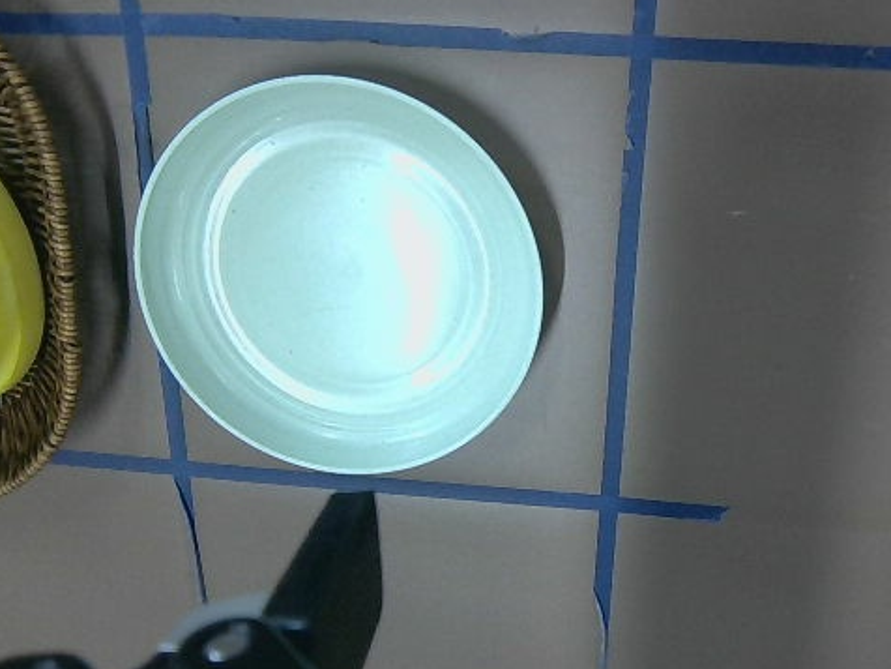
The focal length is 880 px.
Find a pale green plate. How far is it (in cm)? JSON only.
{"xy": [339, 274], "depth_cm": 43.5}
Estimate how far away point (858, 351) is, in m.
0.431
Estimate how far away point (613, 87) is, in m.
0.400
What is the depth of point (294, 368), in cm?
45.3
